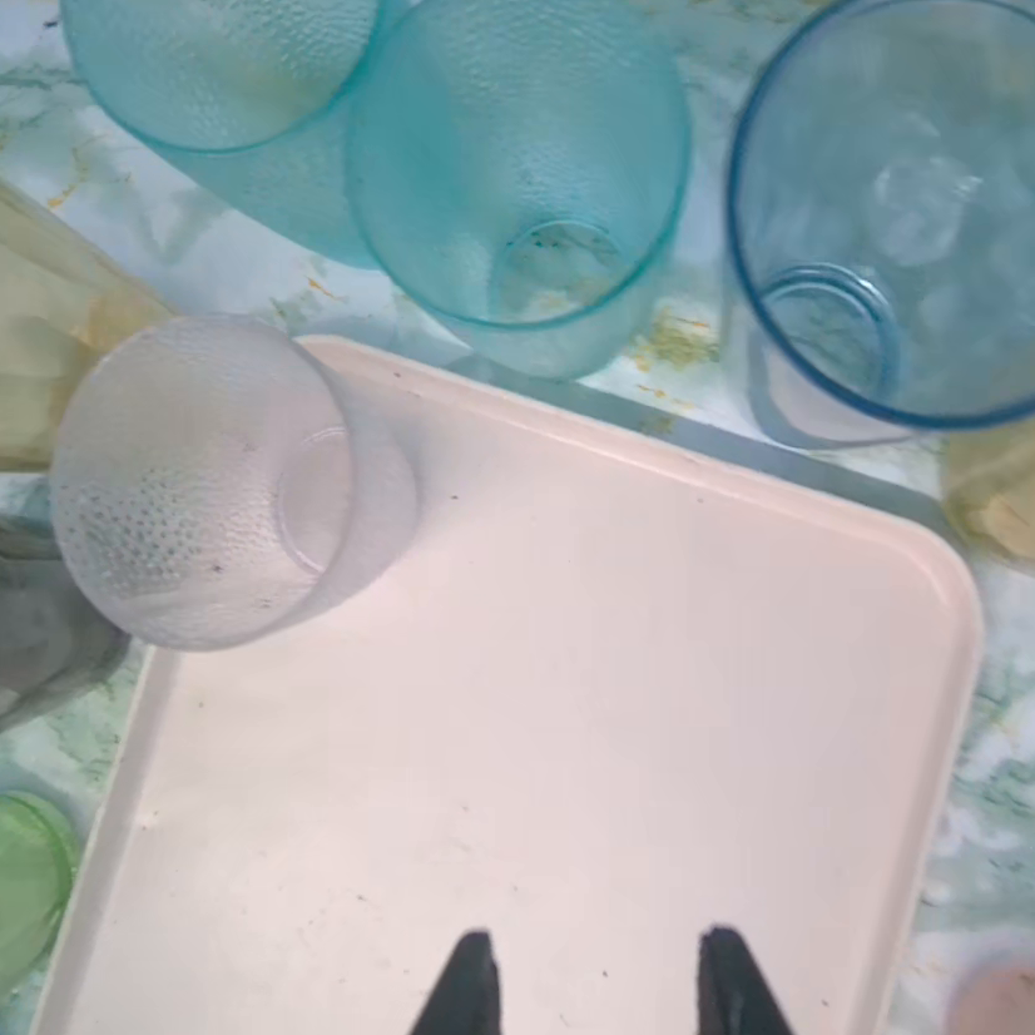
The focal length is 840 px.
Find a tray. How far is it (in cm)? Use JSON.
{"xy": [608, 738], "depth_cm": 29.1}
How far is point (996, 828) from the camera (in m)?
0.286
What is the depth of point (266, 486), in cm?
20.2
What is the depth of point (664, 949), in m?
0.286
